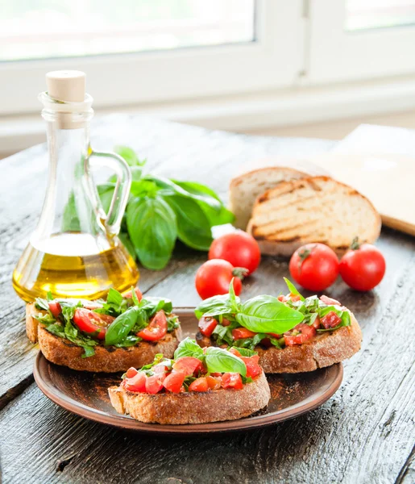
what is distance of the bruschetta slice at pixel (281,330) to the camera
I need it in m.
0.796 meters.

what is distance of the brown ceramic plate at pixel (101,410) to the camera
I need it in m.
0.775 meters.

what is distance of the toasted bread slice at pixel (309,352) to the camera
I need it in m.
0.813 meters.

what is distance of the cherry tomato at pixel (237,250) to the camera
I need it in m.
1.040 meters.

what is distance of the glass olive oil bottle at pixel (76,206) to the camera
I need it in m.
0.911 meters.

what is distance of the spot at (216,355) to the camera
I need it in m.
0.739 meters.

